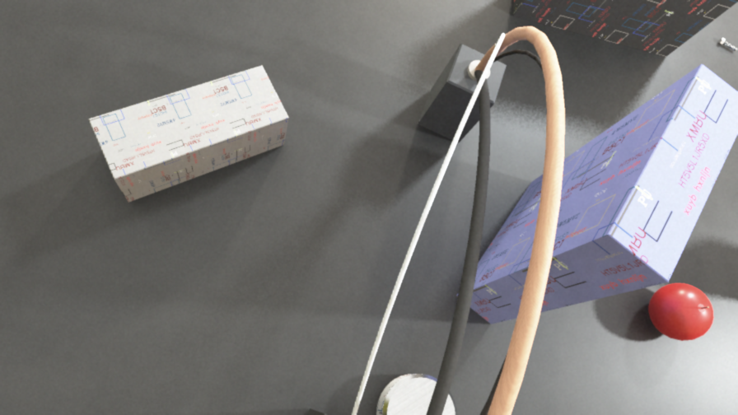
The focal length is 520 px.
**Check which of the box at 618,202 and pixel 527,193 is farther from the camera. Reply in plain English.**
Comparing pixel 527,193 and the box at 618,202, the more distant object is pixel 527,193.

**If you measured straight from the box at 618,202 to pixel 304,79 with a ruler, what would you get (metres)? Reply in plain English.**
A straight line from the box at 618,202 to pixel 304,79 would be 0.439 m long.

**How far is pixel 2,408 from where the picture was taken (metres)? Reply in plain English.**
The distance between the camera and pixel 2,408 comes out to 0.506 m.

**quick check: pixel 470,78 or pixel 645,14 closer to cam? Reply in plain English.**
Between pixel 645,14 and pixel 470,78, the nearer to the camera turns out to be pixel 470,78.

